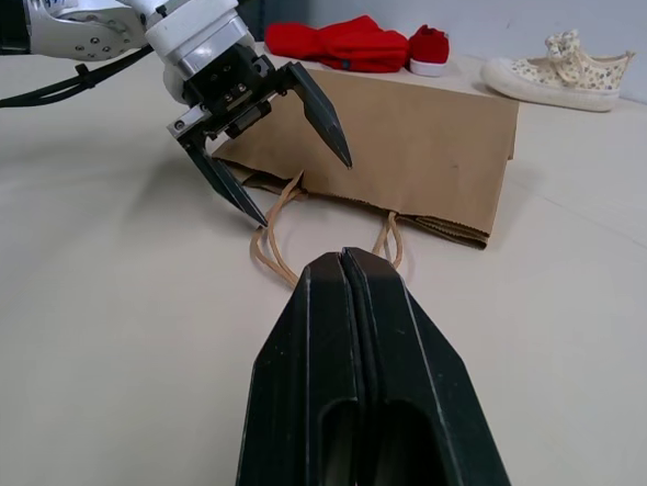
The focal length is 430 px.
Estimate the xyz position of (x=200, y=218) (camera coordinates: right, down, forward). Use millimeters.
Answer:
(-85, -17, 297)

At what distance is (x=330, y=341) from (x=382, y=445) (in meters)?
0.016

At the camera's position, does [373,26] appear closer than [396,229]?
No

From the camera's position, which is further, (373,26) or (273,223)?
(373,26)

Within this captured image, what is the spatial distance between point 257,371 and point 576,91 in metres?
0.644

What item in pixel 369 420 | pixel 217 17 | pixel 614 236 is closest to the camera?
pixel 369 420

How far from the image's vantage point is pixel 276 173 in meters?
0.304

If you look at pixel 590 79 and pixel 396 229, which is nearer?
pixel 396 229

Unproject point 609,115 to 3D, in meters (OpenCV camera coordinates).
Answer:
(0.351, -0.157, 0.539)

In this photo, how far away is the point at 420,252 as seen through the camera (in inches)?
10.86

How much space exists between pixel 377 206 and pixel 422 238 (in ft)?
0.123

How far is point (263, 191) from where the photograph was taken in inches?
12.16

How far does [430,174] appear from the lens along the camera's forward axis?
29.8cm

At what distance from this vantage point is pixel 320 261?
83mm

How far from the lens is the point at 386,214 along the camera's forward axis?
11.68 inches

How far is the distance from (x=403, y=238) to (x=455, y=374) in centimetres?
22.9

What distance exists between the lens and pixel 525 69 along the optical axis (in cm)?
58.2

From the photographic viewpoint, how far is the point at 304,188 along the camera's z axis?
0.991 feet

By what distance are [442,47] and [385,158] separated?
44.6 centimetres

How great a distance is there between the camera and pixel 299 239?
272 mm

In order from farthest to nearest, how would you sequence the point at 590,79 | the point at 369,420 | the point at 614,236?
the point at 590,79
the point at 614,236
the point at 369,420

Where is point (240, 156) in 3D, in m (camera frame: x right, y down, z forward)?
(-0.061, -0.063, 0.316)
